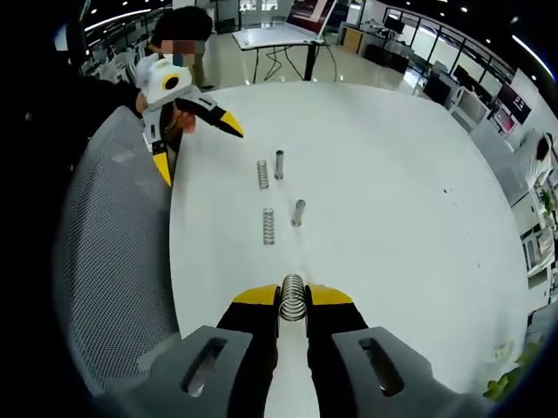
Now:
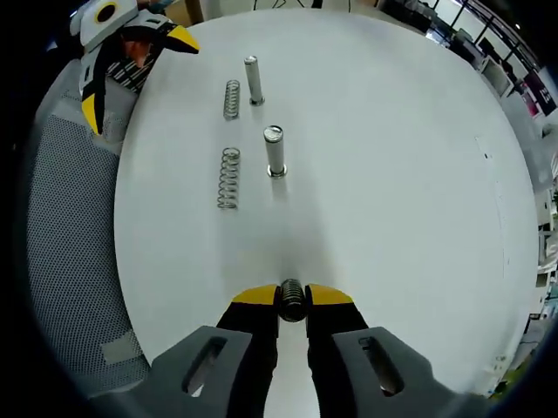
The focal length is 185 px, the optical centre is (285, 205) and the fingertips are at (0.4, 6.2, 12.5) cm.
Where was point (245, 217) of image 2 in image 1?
[278, 254]
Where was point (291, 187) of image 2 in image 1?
[305, 232]
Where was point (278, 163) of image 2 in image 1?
[298, 217]
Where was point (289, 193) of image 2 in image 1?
[306, 237]
